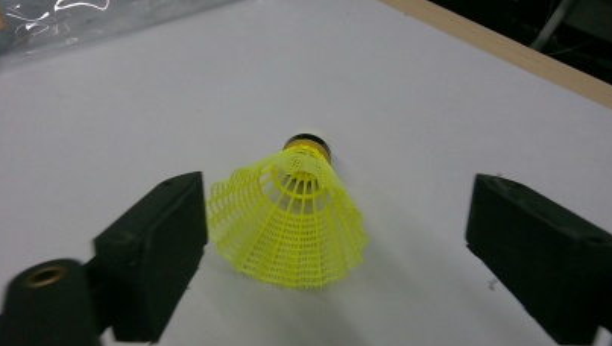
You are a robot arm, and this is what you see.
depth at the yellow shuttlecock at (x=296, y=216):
6.5 inches
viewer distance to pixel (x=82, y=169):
7.1 inches
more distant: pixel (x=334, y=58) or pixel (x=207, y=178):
pixel (x=334, y=58)
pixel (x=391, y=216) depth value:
6.9 inches
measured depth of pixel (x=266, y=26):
11.5 inches
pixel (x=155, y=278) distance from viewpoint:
2.6 inches
